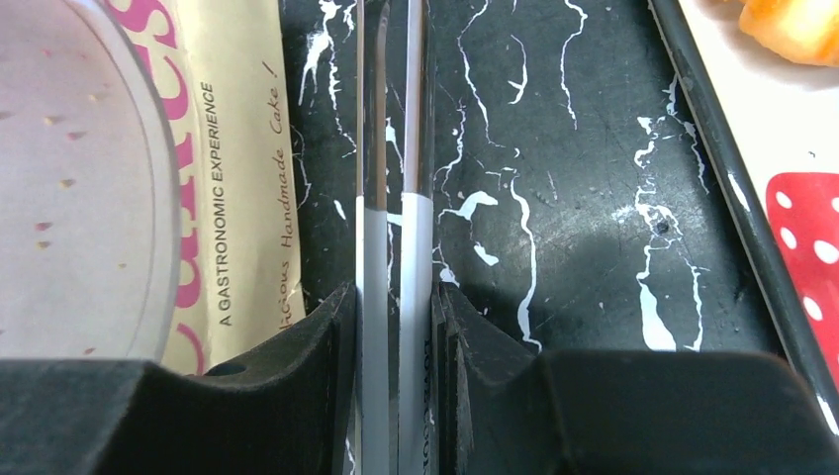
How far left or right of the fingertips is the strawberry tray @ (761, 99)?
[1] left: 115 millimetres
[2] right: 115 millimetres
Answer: 2
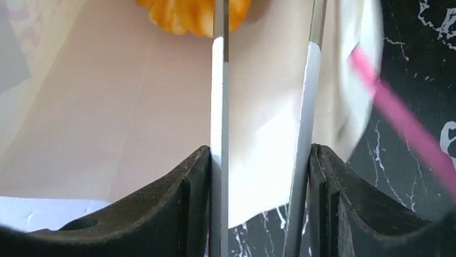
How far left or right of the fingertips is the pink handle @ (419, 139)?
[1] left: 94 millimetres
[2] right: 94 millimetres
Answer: 2
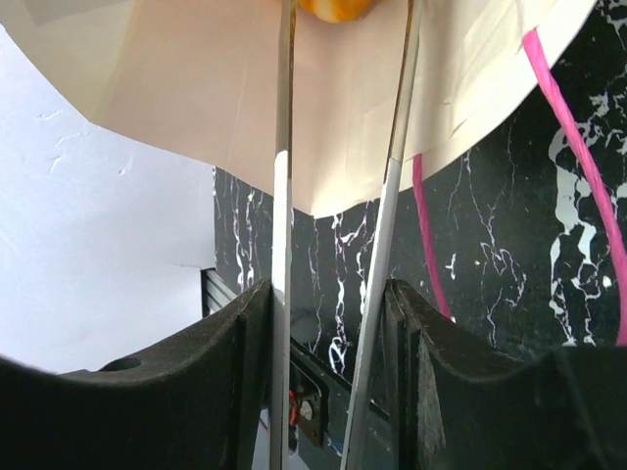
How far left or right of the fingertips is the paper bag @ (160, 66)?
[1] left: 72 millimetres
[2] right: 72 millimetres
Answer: 1
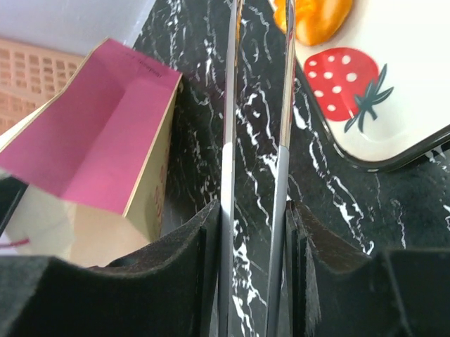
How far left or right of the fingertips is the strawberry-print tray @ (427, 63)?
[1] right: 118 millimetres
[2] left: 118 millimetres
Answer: 1
